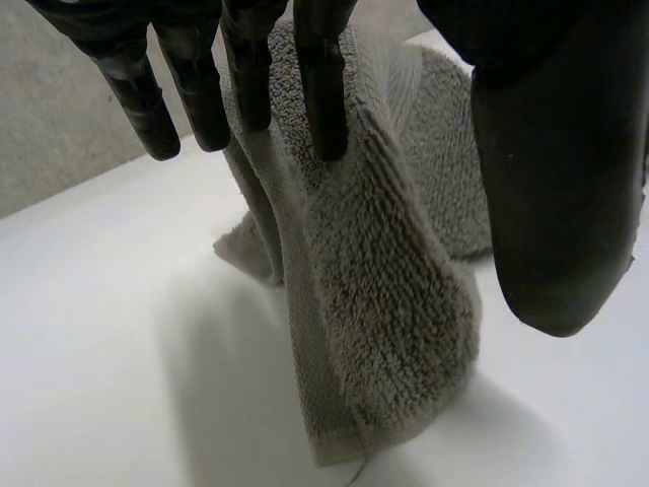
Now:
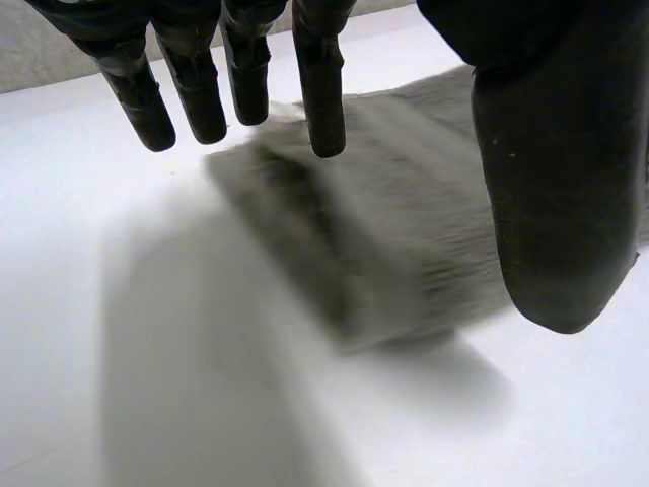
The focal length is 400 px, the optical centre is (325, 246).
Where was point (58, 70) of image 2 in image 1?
[77, 175]
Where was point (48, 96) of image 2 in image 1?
[71, 197]
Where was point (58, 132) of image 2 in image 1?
[80, 220]
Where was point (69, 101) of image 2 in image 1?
[87, 197]
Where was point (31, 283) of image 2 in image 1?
[69, 323]
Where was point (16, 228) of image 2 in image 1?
[56, 291]
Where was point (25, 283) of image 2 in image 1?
[65, 324]
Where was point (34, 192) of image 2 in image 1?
[66, 265]
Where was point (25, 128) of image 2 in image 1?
[57, 223]
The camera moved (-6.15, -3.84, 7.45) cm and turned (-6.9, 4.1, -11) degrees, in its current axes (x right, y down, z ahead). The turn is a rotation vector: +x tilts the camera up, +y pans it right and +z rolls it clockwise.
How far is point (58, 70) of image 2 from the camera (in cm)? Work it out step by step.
Same point in image 1: (77, 175)
Lens distortion: small
Corrected for the turn = (77, 175) rotated by (6.9, -4.1, 11) degrees = (50, 66)
Disparity in x = 50 - 58 = -8 px, too small to triangulate
Depth by eye ≈ 50.0 cm
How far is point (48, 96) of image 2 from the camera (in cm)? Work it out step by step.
Same point in image 1: (71, 197)
Lens distortion: small
Corrected for the turn = (71, 197) rotated by (6.9, -4.1, 11) degrees = (41, 89)
Disparity in x = 41 - 48 = -7 px, too small to triangulate
Depth by eye ≈ 45.8 cm
